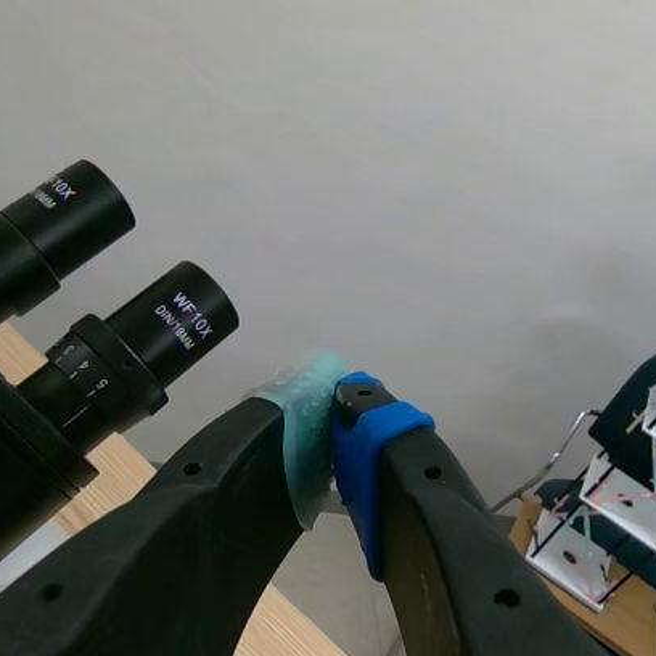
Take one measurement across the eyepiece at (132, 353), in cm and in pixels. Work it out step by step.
Real size ≈ 2.8 cm
Endpoints: (96, 317), (166, 386)
Size in the image = √((166 − 96)² + (386 − 317)²) = 98 px
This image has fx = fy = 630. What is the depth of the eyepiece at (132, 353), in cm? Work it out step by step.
Distance from the camera = focal length × real size ÷ size in the image = 630 × 2.8 ÷ 98 = 18.0 cm
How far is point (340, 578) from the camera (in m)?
1.526
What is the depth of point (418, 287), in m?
1.240
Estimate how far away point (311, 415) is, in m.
0.114
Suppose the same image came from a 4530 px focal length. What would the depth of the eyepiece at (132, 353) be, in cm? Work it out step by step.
Distance from the camera = focal length × real size ÷ size in the image = 4530 × 2.8 ÷ 98 = 129.4 cm
